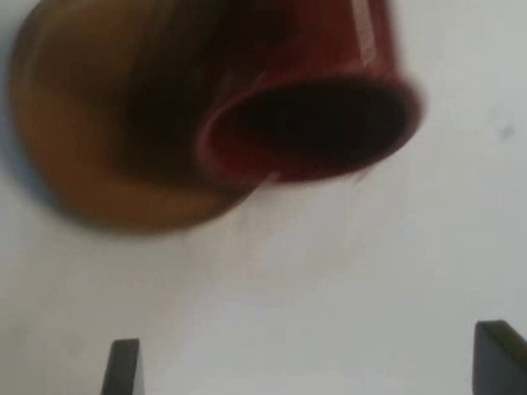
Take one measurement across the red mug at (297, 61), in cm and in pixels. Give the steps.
True size ≈ 7.9 cm
Opposite edges: (210, 49), (402, 76)
Size in pixels = √((402 - 210)² + (76 - 49)²) = 194 px
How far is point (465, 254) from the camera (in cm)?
43.5
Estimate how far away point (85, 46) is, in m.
0.396
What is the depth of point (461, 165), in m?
0.453
